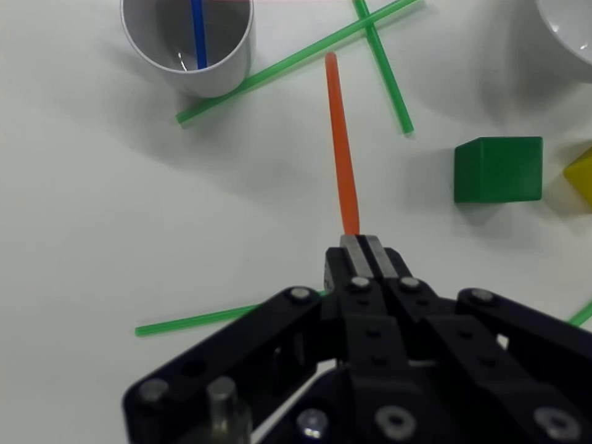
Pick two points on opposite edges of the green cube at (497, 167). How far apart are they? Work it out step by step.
Real span ≈ 5.1 cm
Opposite edges: (497, 137), (498, 202)
Span in pixels = √((498 − 497)² + (202 − 137)²) = 65 px
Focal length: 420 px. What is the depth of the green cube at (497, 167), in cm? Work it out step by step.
Distance = focal length × real span / span in pixels = 420 × 5.1 / 65 = 33.0 cm
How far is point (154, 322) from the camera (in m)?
0.39
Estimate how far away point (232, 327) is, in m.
0.11
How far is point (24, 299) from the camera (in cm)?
39.4
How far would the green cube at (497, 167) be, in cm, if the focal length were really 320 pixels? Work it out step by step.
Distance = focal length × real span / span in pixels = 320 × 5.1 / 65 = 25.1 cm
